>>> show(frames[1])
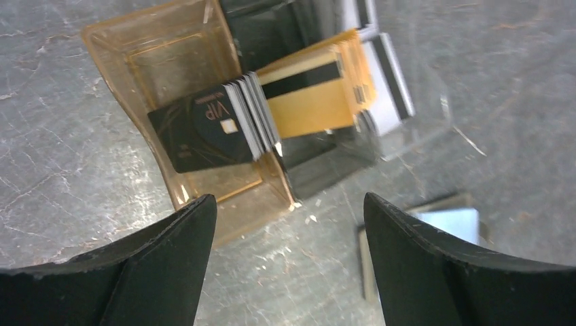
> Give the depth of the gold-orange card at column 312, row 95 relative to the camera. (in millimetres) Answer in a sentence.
From the lens, the gold-orange card at column 312, row 95 is about 223 mm away.
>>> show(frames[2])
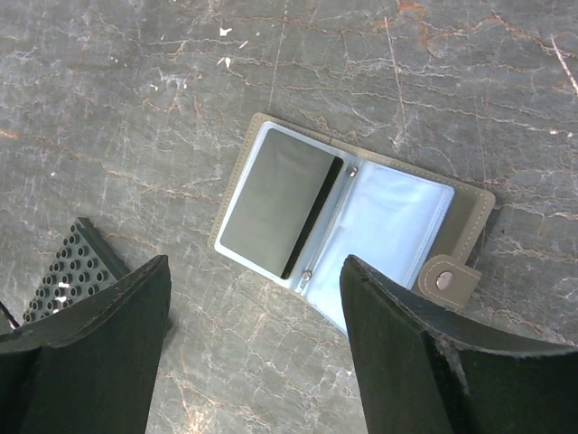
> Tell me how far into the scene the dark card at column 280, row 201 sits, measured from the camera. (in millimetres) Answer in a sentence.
The z-distance from the camera to the dark card at column 280, row 201 is 254 mm.
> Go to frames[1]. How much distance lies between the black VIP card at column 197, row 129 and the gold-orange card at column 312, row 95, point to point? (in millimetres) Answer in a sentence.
The straight-line distance between the black VIP card at column 197, row 129 and the gold-orange card at column 312, row 95 is 89 mm.
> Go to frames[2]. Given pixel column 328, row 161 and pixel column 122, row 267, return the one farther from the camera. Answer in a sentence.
In terms of distance to the camera, between pixel column 328, row 161 and pixel column 122, row 267 the larger belongs to pixel column 122, row 267.
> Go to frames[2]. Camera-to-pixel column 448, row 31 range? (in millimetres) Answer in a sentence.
Pixel column 448, row 31 appears at a camera distance of 232 mm.
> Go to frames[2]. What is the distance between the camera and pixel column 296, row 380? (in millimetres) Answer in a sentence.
The camera is separated from pixel column 296, row 380 by 260 mm.
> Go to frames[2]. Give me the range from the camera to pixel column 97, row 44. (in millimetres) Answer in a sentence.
From the lens, pixel column 97, row 44 is about 358 mm away.
